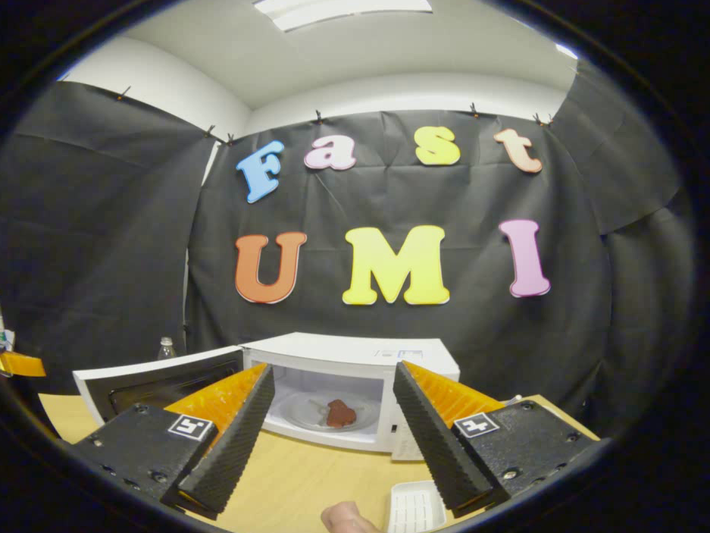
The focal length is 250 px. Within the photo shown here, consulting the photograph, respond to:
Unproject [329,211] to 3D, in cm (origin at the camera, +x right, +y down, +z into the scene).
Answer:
(-9.8, -24.7, 92.5)

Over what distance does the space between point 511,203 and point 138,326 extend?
1559 millimetres

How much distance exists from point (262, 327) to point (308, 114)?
1710 millimetres

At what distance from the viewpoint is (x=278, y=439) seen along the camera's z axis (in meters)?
0.393

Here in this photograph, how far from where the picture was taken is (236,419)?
7.5 centimetres

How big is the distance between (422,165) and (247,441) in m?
1.045

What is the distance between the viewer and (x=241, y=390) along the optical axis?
0.103m

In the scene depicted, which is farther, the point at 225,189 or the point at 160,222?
the point at 225,189

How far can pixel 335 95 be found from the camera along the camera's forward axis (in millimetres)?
1486

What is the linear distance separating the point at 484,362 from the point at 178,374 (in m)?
0.821

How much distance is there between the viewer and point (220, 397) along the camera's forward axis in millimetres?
91

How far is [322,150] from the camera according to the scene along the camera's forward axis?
100.4 centimetres

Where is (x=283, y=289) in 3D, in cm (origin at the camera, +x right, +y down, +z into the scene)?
(-25.7, 9.4, 84.7)

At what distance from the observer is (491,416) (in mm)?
70

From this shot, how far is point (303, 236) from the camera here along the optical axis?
89.5 cm

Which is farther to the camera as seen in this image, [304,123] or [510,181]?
[304,123]

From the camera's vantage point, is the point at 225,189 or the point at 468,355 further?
the point at 225,189

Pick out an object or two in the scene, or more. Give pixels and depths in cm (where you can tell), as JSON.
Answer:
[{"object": "glass plate", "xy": [304, 410]}, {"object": "microwave", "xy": [368, 356], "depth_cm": 44.1}]
